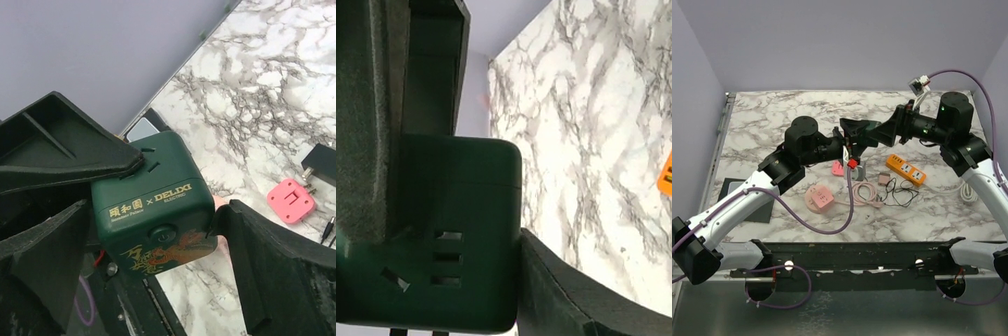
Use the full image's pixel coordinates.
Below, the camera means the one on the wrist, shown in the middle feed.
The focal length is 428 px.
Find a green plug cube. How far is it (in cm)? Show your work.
Pixel: (462, 174)
Opposite edges: (420, 330), (431, 135)
Apparent size = √((431 - 420)² + (330 - 135)²) = 195 px
Actual size ≈ 5.5 cm
Depth = focal length · actual size / apparent size = 428 · 5.5 / 195 = 12.1 cm
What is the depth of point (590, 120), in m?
0.595
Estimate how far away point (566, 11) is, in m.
0.698
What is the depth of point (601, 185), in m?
0.552
